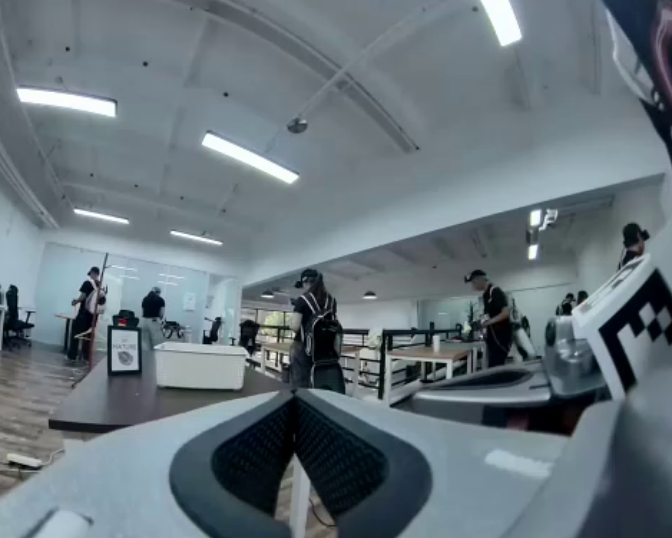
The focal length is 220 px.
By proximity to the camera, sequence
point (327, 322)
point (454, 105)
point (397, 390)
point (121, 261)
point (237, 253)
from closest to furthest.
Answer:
point (327, 322) → point (454, 105) → point (397, 390) → point (121, 261) → point (237, 253)

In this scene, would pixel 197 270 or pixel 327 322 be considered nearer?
pixel 327 322

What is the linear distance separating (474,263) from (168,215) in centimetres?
832.2

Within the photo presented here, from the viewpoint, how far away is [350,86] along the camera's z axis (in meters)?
2.018

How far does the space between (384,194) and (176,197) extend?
4478 mm

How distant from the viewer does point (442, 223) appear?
261.9 centimetres

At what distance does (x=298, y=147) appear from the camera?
317.9cm

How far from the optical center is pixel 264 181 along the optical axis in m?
3.958

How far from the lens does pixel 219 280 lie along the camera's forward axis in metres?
5.547

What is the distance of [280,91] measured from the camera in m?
2.209

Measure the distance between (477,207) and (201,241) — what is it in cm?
609.6

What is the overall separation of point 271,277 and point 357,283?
2564mm

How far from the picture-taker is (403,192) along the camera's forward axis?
3075 millimetres

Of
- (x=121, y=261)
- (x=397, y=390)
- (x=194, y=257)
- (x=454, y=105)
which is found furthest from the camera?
(x=194, y=257)

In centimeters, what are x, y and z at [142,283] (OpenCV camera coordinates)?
(-462.8, 28.6, 396.7)

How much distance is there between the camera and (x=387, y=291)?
6.299m

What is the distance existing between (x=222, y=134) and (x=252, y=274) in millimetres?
3725

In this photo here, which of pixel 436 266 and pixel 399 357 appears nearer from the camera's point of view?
pixel 399 357

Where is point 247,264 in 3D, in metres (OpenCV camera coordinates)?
(-2.663, -0.153, 6.157)

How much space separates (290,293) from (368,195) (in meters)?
3.718

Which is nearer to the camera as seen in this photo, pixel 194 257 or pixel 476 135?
pixel 476 135

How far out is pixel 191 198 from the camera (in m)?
4.212

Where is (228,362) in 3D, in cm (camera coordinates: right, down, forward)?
(-39.0, 34.7, 69.2)
